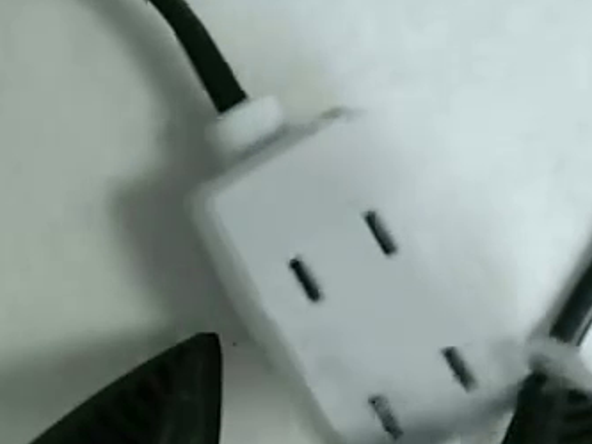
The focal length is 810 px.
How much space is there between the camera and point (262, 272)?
11.7cm

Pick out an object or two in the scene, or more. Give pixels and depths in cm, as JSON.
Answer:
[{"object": "white outlet socket block", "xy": [342, 279], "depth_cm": 11.8}]

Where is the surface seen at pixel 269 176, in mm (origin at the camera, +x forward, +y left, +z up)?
(118, 4, 7)

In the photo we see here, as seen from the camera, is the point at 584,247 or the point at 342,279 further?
the point at 584,247

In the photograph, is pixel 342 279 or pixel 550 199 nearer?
pixel 342 279

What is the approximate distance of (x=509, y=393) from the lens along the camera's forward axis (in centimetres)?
12.2

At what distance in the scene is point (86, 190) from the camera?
0.430 ft

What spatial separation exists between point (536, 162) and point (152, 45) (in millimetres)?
68

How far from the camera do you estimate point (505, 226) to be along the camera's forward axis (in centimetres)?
14.0

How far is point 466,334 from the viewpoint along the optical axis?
0.121 metres

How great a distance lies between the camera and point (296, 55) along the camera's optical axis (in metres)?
0.137

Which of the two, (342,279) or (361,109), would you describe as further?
(361,109)

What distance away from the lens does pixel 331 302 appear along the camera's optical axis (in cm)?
11.8

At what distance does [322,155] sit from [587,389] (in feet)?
0.164

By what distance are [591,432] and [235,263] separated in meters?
0.053

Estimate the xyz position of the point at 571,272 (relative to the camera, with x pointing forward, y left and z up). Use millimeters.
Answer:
(141, -47, -9)

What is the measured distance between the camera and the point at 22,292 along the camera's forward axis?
12.8 centimetres

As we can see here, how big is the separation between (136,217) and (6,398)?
1.42 inches
